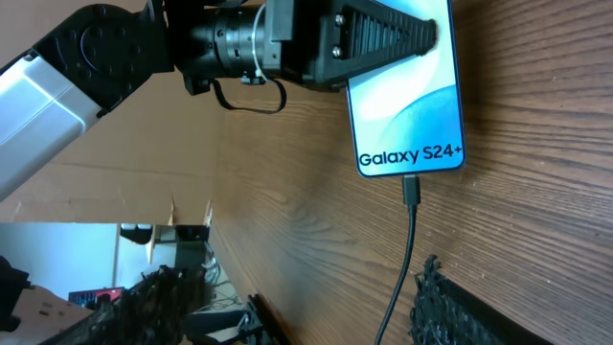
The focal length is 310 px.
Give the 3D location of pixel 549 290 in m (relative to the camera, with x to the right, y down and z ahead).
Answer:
(0.159, 0.077, 0.199)

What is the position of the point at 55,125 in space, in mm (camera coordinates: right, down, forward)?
(-179, -33, 221)

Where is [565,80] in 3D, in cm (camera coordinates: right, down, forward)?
(17.0, -5.9, 20.0)

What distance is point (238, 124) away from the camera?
77.5 cm

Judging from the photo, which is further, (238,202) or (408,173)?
(238,202)

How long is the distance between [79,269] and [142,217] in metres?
3.32

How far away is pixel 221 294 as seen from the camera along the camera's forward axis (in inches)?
126.54

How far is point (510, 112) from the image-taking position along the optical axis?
0.746 ft

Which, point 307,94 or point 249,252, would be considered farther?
point 249,252

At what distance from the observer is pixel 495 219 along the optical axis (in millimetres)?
231

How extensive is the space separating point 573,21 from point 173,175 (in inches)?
33.72

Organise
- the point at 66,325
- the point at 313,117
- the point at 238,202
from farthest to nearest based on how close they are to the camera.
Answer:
the point at 238,202 → the point at 313,117 → the point at 66,325

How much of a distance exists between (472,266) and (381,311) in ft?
0.38

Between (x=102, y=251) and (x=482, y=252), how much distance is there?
4.03m

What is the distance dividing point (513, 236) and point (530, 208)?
2.3cm

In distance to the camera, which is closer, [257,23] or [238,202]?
[257,23]

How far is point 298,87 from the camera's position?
0.52 m

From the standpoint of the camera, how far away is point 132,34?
8.66 inches

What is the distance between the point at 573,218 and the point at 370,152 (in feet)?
0.43

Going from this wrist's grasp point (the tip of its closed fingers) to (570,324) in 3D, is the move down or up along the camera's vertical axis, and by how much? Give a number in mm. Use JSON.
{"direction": "down", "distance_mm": 59}

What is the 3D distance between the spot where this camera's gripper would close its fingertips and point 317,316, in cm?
35.9

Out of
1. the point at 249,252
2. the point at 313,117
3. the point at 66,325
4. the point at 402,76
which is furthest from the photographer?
the point at 249,252

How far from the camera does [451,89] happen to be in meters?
0.20

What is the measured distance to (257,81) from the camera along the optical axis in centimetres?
25.6

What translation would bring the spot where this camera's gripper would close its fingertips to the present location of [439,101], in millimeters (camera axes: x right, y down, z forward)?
(88, -80, 107)

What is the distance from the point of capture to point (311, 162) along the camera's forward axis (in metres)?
0.46

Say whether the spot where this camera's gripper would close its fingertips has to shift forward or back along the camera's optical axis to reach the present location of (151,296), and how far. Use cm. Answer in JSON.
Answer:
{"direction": "back", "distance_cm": 2.1}
